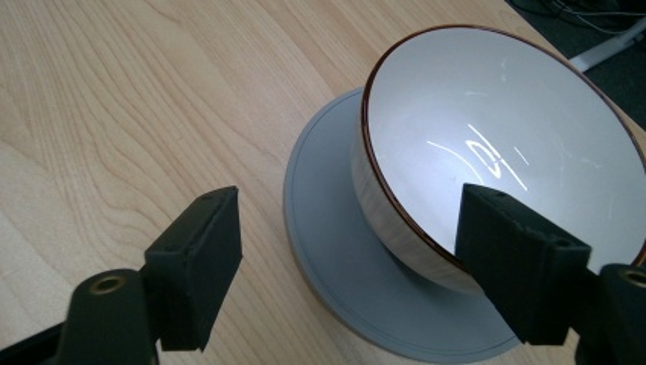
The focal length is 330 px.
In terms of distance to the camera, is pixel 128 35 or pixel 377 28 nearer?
pixel 128 35

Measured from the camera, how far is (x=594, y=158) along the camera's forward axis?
140 mm

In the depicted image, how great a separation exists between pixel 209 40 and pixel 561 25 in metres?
1.815

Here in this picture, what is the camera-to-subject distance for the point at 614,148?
0.452 feet

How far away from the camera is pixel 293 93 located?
19.9cm

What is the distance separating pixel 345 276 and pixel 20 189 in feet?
0.504

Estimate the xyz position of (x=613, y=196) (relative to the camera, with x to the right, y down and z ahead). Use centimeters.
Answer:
(11.6, 0.6, 13.1)

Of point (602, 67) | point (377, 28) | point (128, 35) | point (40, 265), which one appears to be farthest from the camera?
point (602, 67)

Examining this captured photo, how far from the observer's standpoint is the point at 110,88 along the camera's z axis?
0.583 feet

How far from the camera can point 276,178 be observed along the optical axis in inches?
6.90

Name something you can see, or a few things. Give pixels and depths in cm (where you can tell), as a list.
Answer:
- grey plate (328, 228): 16.5 cm
- bowl (488, 143)

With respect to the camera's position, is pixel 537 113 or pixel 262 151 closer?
pixel 537 113

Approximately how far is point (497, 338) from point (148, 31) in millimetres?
254

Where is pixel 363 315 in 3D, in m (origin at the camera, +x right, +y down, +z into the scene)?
(0.019, 0.061, 0.151)

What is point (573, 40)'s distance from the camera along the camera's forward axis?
1.442m

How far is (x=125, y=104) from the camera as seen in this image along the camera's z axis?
0.576 feet

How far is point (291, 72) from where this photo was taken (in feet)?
0.675

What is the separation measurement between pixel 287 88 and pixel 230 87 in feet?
0.108
